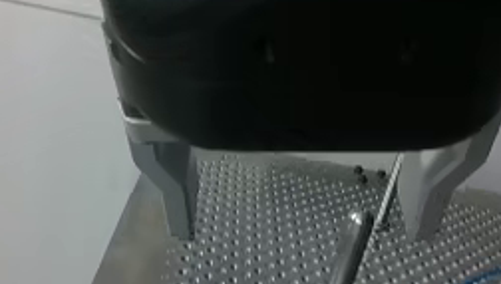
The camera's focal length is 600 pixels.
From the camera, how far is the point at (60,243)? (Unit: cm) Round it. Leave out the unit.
133

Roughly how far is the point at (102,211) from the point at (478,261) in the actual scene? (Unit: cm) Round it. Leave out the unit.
90

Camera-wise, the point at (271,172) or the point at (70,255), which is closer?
point at (271,172)

